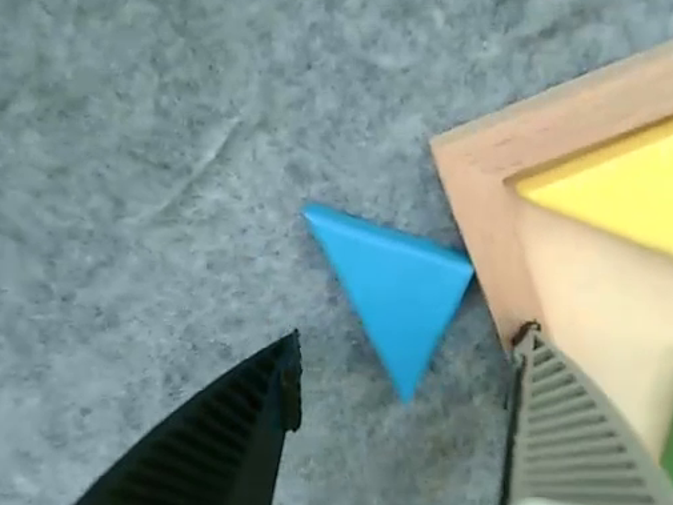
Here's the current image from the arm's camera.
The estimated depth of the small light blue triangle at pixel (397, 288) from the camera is 4.6 in.
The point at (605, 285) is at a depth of 4.8 in.
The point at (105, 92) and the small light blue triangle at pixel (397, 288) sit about 2.6 in from each other.
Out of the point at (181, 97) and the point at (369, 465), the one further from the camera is the point at (369, 465).
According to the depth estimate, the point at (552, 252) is 4.7 in from the camera.
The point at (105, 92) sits 4.3 in from the camera.
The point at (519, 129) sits 4.1 in from the camera.
